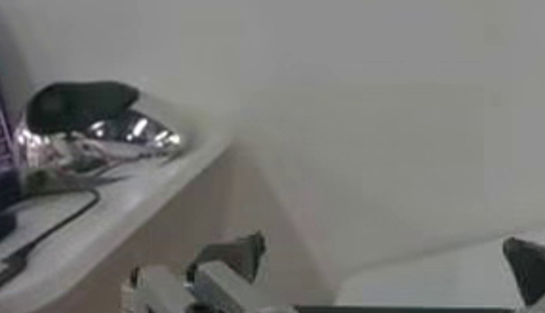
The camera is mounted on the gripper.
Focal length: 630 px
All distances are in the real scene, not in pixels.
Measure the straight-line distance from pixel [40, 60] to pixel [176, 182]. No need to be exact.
12 inches.
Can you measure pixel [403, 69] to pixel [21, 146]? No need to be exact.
17 inches.
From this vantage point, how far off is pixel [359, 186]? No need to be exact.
28 inches.
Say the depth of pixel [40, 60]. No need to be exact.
31 inches.
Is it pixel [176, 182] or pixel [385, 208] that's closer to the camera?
Pixel [176, 182].
